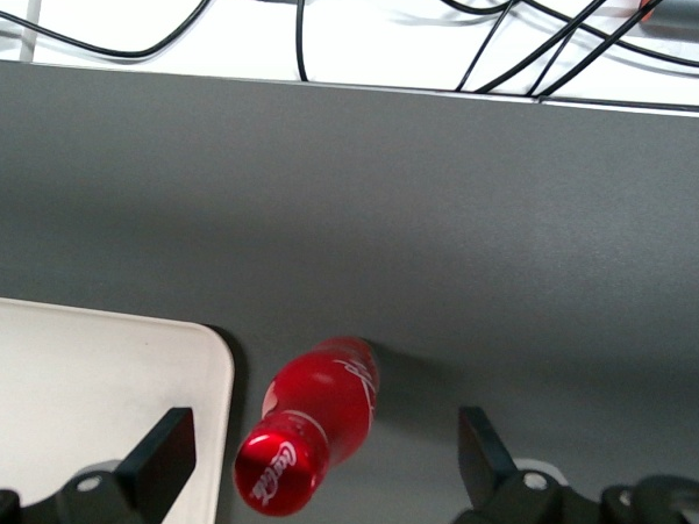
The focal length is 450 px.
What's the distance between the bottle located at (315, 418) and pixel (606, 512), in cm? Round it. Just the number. 9
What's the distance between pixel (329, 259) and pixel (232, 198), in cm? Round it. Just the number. 9
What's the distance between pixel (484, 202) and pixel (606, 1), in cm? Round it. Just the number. 17
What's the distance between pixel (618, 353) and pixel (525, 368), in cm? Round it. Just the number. 6
